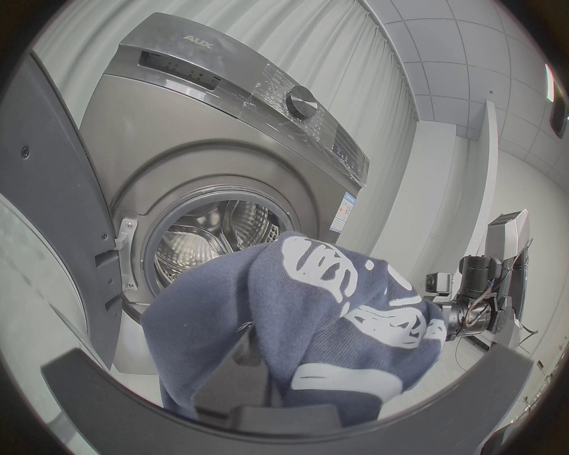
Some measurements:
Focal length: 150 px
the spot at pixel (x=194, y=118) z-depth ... 16 cm
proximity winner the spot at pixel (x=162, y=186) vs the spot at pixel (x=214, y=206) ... the spot at pixel (x=162, y=186)
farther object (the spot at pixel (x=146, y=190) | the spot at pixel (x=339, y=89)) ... the spot at pixel (x=339, y=89)
